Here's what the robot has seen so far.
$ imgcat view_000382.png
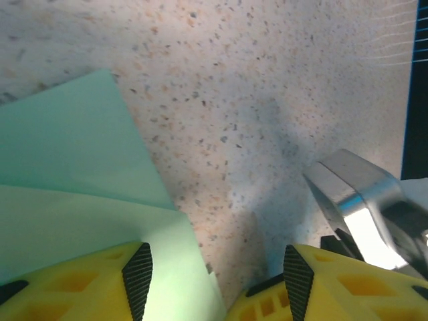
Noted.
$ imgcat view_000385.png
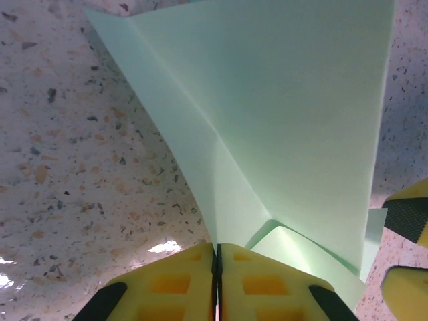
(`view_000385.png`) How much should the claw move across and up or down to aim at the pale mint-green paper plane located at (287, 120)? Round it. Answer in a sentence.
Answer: Jog 3cm right and 4cm up.
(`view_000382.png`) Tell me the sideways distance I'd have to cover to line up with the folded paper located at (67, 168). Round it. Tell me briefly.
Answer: 5cm left, approximately.
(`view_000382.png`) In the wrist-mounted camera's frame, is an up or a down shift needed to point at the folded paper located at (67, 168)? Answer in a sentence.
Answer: The gripper should go up.
